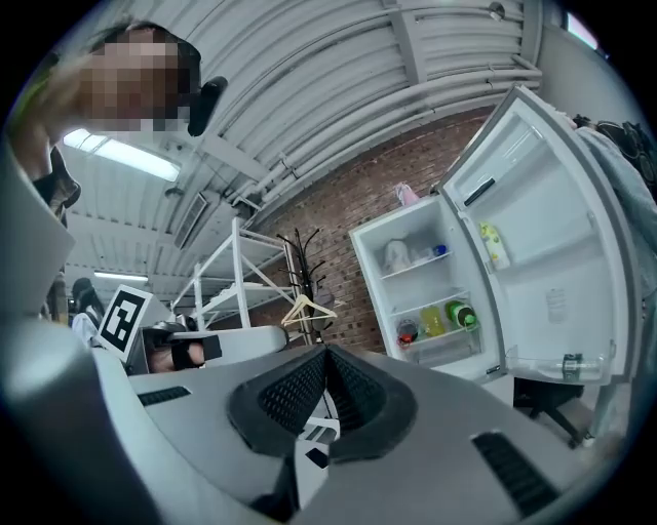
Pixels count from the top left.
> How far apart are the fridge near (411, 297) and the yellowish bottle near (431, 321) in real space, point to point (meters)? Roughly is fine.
0.3 meters.
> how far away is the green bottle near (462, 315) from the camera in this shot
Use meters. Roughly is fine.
0.6 meters.
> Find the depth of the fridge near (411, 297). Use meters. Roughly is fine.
1.0 meters.
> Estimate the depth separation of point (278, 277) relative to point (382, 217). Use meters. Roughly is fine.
1.0 meters.
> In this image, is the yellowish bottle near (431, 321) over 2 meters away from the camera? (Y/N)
N.
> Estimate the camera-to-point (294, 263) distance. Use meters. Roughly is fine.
1.6 meters.
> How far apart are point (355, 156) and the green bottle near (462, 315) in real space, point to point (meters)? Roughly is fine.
1.7 meters.
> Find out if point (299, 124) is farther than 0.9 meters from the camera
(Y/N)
Y.
